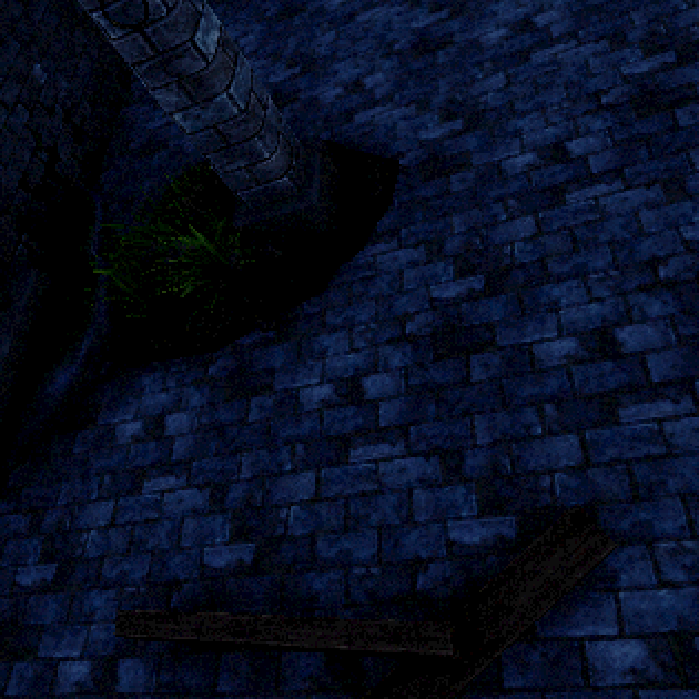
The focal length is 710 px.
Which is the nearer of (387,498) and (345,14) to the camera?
(387,498)

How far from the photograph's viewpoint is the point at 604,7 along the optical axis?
525 cm

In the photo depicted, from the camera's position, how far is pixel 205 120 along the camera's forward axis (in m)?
4.30

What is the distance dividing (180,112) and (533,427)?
9.14 feet

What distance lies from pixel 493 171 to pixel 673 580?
2.74m

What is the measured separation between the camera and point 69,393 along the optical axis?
17.9ft

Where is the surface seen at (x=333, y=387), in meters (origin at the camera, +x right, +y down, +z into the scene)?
(-0.11, 0.20, 4.61)

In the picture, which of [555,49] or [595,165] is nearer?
[595,165]

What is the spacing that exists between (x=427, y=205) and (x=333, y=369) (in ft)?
4.52

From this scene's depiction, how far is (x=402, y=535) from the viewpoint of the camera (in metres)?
3.98

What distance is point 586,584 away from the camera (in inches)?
139

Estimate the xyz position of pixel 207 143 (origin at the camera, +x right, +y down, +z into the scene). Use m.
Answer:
(-0.94, -1.38, 4.47)

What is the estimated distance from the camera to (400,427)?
4289mm

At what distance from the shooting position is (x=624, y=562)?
3.50 m

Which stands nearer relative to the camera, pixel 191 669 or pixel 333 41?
pixel 191 669

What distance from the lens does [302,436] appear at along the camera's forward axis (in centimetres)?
454

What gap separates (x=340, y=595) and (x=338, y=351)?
4.83ft

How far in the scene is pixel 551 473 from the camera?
3.81 metres

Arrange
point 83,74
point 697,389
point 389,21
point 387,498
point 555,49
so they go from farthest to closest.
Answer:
point 83,74 > point 389,21 > point 555,49 > point 387,498 > point 697,389

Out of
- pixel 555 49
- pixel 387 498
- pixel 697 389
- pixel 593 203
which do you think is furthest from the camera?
pixel 555 49

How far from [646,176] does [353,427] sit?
93.5 inches

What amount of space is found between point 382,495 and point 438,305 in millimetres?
1234

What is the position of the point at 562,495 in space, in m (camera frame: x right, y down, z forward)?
(1.04, 0.68, 3.74)
